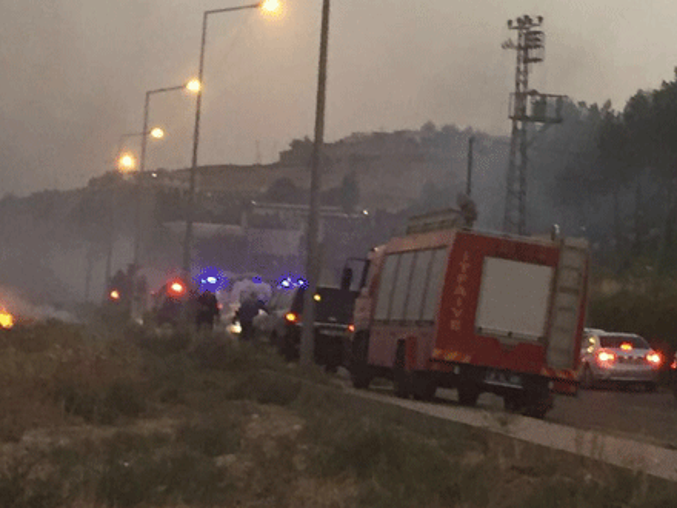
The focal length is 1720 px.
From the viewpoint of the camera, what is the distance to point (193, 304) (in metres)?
51.1

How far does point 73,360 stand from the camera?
2238 centimetres

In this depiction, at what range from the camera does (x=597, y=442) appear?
47.9 ft

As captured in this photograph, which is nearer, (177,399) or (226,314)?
(177,399)

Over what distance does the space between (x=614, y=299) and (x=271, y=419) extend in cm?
3197

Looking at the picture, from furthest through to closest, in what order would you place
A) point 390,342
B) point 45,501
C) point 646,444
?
point 390,342 → point 646,444 → point 45,501

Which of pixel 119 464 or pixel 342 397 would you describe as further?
pixel 342 397

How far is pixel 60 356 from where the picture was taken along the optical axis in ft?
75.0

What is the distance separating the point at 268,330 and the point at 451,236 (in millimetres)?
16730

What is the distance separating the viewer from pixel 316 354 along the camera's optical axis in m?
37.3

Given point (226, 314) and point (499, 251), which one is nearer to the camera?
point (499, 251)

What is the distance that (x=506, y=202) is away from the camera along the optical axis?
6061cm

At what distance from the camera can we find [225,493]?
1277 centimetres

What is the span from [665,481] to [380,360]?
677 inches

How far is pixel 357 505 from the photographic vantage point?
39.7 feet

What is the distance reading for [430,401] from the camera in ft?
89.6

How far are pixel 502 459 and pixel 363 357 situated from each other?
16.0 metres

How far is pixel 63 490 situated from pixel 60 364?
996 cm

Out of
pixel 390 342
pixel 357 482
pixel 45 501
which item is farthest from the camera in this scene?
pixel 390 342

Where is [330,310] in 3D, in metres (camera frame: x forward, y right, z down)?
(37.25, -0.18, 1.22)

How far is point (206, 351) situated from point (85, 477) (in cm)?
1964

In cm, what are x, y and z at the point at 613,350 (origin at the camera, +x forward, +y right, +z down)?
(4055, 644, 226)

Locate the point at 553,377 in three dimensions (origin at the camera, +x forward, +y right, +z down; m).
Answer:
(25.65, 3.19, 1.84)
